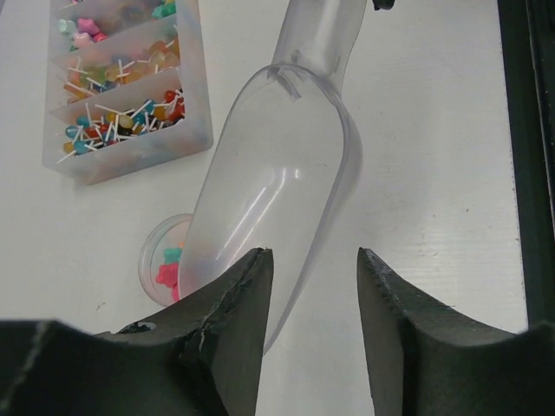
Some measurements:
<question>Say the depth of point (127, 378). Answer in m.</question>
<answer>Roughly 0.047 m</answer>
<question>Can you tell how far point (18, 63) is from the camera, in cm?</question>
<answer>Roughly 57.2 cm</answer>
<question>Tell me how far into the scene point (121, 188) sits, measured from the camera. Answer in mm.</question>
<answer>Roughly 448 mm</answer>
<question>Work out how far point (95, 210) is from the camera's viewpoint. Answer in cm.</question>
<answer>Roughly 45.1 cm</answer>
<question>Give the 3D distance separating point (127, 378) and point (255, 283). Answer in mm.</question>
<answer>Roughly 66 mm</answer>
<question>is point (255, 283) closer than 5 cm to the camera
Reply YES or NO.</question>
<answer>NO</answer>
